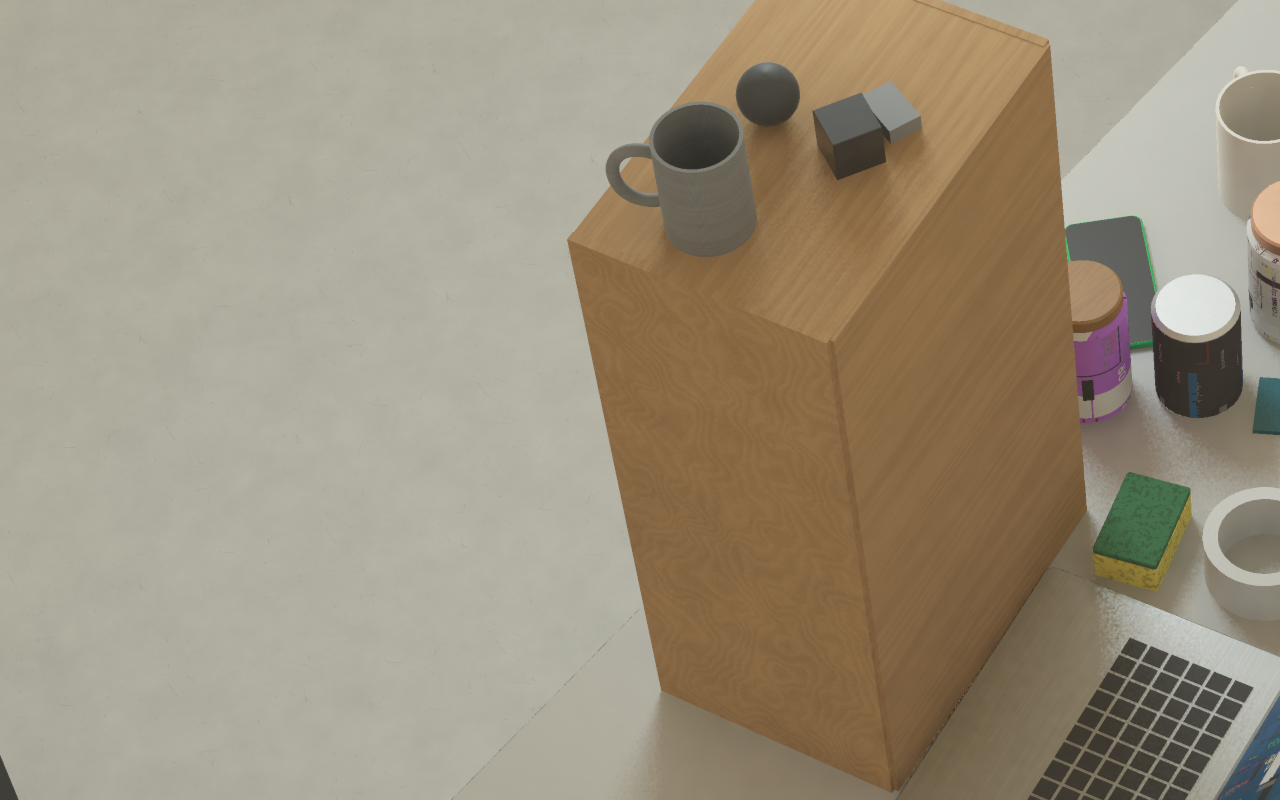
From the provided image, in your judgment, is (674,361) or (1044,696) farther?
(1044,696)

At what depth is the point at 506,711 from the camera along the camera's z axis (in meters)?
4.856

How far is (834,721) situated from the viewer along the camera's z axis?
3.639 m

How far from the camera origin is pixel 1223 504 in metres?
3.753

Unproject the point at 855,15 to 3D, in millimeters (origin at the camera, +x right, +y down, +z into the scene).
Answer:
(161, -287, 3427)

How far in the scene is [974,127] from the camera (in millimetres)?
3343

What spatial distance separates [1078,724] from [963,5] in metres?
1.879

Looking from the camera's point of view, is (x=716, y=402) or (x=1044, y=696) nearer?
(x=716, y=402)

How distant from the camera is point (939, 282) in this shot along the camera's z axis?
3.364 meters

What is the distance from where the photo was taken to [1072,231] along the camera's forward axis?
13.146 ft

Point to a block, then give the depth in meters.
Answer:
[893,112], 3.343 meters

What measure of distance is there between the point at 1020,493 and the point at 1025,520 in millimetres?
40

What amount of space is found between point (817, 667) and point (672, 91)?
188.6 cm

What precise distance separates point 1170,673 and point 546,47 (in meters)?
1.944

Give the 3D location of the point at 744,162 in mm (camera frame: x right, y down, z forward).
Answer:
(74, -168, 3252)

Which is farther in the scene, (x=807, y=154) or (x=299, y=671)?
(x=299, y=671)

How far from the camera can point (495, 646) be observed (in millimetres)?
4911

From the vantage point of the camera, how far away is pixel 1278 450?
3.840m
